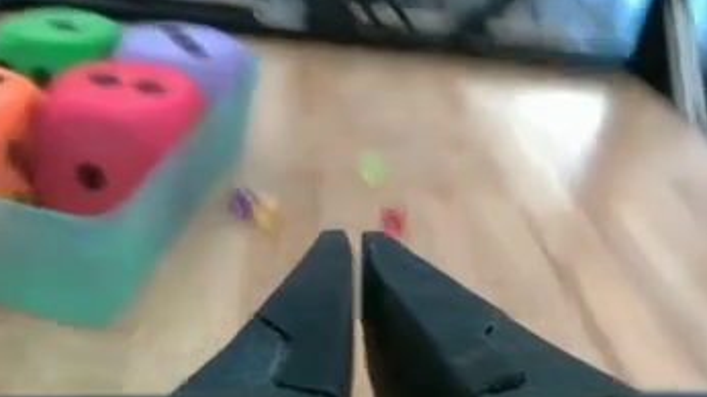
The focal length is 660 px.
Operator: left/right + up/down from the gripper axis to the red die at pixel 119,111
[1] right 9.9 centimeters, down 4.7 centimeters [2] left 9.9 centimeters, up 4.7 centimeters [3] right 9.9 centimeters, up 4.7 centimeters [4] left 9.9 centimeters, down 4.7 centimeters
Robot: [4]
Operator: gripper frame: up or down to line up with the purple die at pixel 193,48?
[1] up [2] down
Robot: [2]
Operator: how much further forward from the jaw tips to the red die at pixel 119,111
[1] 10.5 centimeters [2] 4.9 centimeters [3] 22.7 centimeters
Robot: [3]
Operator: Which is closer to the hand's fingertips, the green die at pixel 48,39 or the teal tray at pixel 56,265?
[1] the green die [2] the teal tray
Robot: [2]
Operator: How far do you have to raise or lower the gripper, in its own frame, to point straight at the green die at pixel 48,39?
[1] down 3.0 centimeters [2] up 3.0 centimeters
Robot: [1]
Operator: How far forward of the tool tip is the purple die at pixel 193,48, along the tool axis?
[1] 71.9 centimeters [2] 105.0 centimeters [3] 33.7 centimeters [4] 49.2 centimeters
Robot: [3]
